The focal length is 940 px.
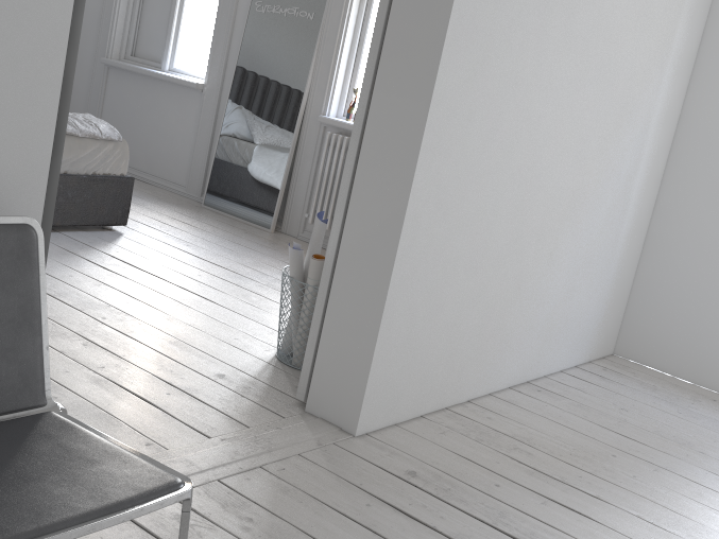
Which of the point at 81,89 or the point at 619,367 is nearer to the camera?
the point at 619,367

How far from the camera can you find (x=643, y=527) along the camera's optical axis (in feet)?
9.65

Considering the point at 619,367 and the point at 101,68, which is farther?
the point at 101,68

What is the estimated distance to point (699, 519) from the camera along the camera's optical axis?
3.10 meters

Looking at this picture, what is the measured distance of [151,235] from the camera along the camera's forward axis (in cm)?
538

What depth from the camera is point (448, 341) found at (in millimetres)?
3475

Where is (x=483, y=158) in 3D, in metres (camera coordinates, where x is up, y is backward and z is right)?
(0.39, -3.28, 0.43)

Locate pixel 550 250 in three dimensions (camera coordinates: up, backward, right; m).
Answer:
(0.08, -3.96, 0.80)

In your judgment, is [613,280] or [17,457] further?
[613,280]

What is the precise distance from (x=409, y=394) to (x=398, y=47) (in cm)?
121

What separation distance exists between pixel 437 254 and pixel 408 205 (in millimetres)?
300

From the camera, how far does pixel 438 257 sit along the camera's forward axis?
3229 mm

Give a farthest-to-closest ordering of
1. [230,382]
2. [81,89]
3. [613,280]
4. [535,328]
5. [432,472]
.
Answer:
1. [81,89]
2. [613,280]
3. [535,328]
4. [230,382]
5. [432,472]

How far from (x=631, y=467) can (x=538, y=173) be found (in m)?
1.15

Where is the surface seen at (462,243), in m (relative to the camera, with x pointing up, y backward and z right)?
(0.09, -3.34, 0.36)

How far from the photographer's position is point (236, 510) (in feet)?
8.16

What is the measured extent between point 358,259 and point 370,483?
73 centimetres

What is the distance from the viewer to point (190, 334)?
381cm

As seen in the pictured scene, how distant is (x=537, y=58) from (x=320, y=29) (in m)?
2.87

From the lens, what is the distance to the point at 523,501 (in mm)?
2937

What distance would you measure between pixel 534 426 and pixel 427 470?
773 millimetres

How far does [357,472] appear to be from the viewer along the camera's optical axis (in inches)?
113

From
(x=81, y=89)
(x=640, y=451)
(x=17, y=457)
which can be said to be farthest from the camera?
(x=81, y=89)
